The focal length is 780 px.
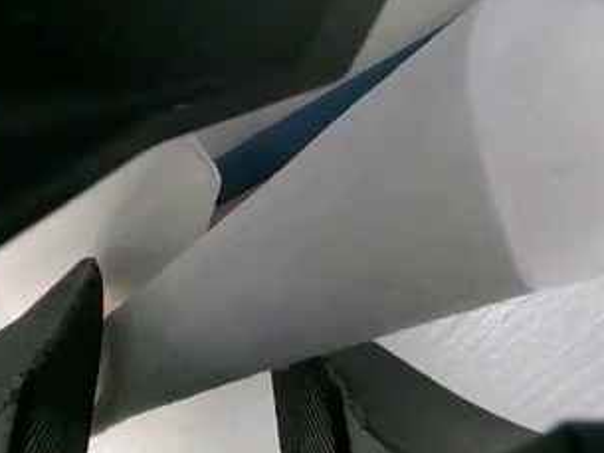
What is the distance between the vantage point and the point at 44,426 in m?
0.090

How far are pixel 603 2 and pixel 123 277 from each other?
0.101 meters

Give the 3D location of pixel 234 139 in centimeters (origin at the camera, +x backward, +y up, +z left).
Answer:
(-14.9, 1.7, 1.3)

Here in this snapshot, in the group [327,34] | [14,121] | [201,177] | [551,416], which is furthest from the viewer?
[551,416]

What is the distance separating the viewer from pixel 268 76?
0.066m

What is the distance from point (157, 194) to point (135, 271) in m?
0.017

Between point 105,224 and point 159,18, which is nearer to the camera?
point 159,18

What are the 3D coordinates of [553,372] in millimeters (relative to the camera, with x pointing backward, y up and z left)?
(-164, -29, -49)

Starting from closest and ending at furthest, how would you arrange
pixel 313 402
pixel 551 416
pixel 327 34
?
pixel 327 34 < pixel 313 402 < pixel 551 416

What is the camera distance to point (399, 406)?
8.4 cm

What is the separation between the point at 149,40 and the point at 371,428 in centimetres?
4.2

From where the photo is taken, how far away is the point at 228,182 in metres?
0.151

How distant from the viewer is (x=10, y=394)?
0.081 m

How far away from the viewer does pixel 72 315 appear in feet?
0.365

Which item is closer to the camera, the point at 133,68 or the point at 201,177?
the point at 133,68

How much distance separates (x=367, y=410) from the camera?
0.268 feet

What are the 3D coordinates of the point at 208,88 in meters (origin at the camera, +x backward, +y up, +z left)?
(-0.061, 0.011, 0.007)

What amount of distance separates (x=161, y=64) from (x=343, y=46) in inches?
0.93

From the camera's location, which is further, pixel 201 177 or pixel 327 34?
pixel 201 177

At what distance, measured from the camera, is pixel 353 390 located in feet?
0.290

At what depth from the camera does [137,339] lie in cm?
13.0
